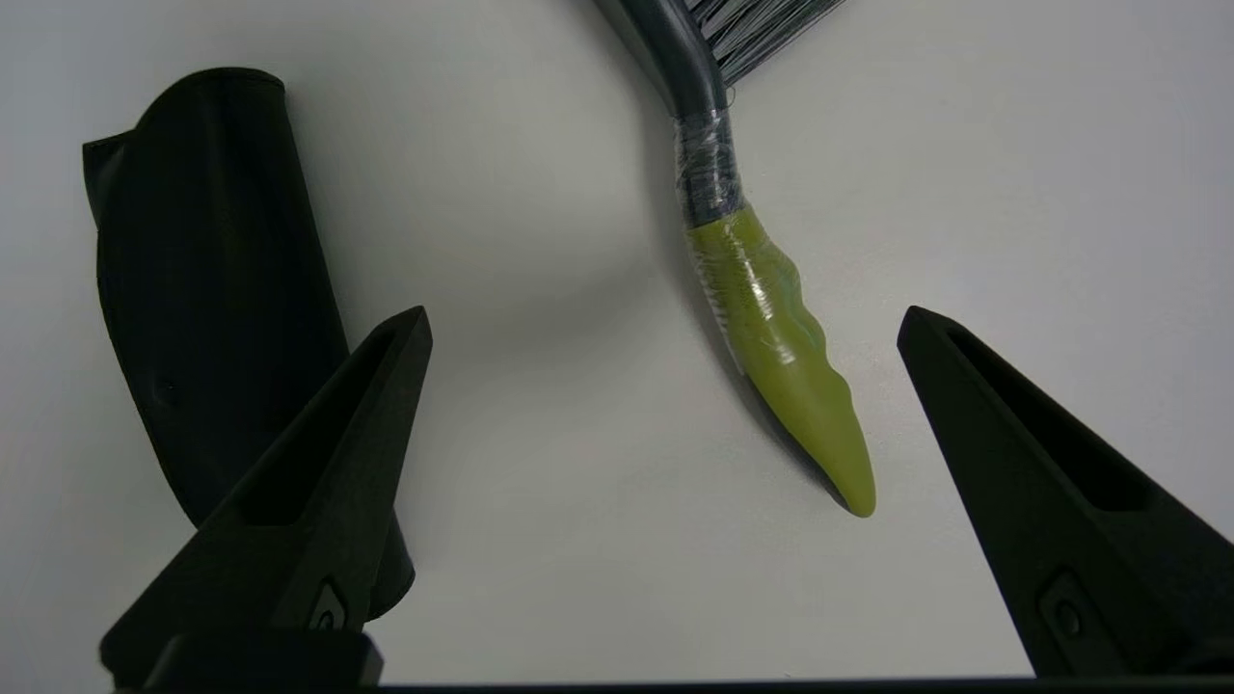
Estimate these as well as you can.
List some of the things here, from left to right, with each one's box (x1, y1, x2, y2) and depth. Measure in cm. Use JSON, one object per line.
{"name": "black pouch", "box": [83, 68, 415, 620], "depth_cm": 18.0}
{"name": "green handled brush", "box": [600, 0, 875, 517], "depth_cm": 16.3}

